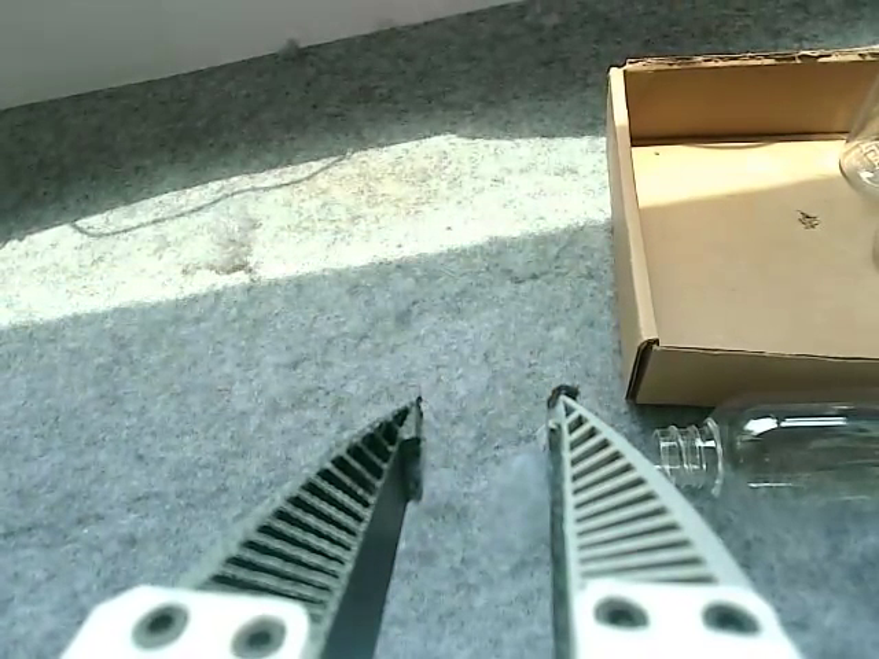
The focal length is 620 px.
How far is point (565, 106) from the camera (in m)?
0.332
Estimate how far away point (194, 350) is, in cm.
27.2
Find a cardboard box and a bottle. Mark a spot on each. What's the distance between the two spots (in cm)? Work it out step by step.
Cardboard box: at (749, 271), depth ≈ 25.6 cm
Bottle: at (813, 442), depth ≈ 18.8 cm
Difference across the image ≈ 6.0 cm
Depth difference = 25.6 − 18.8 = 6.8 cm
Straight-line distance = √(difference across the image² + depth difference²) = √(6.0² + 6.8²) = 9.1 cm
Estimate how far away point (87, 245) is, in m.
0.318
